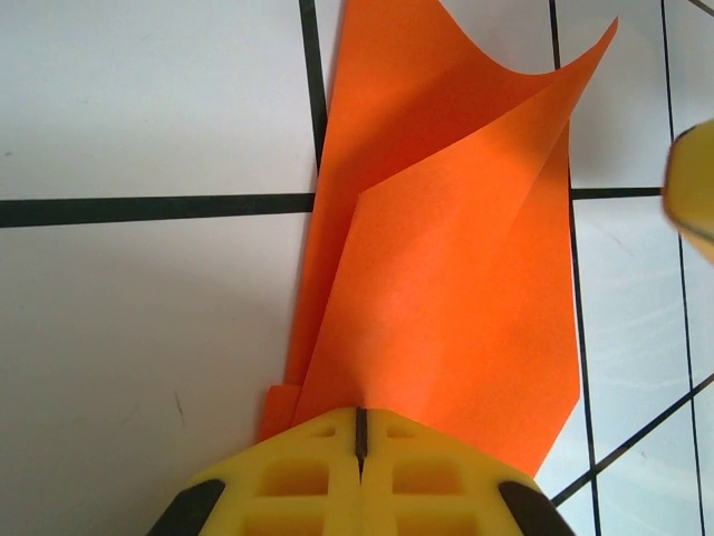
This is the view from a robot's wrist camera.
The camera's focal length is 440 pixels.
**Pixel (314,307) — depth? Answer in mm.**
approx. 92 mm

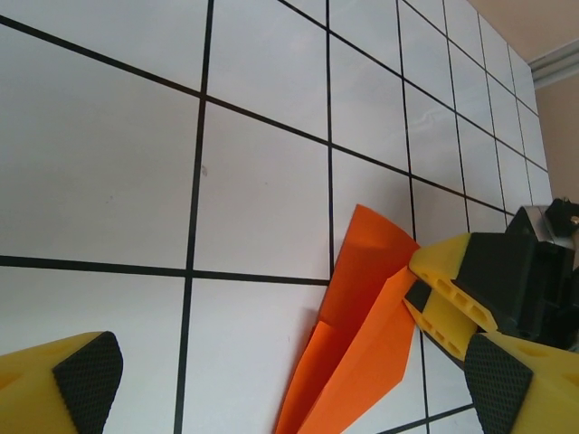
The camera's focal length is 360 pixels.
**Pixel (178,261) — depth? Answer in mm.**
approx. 177 mm

